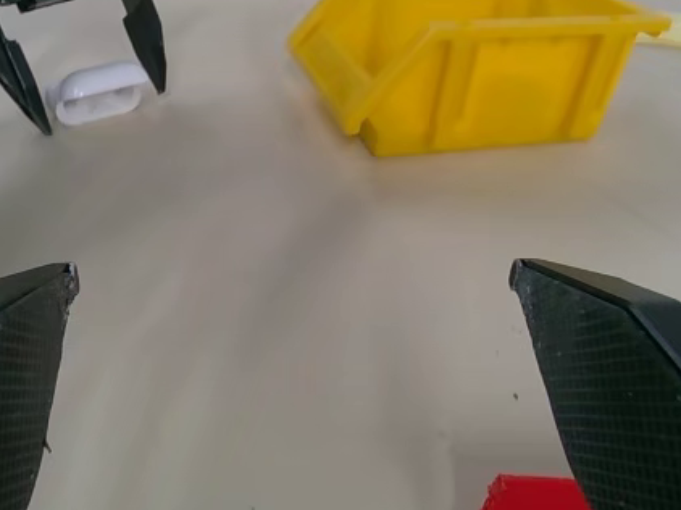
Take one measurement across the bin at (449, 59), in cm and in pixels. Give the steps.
True span ≈ 18.9 cm
Endpoints: (299, 61), (627, 57)
Apparent span = sqrt((627 - 299)^2 + (61 - 57)^2) = 328 px
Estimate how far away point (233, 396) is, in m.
0.229
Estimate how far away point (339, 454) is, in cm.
21.1
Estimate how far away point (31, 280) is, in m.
0.092
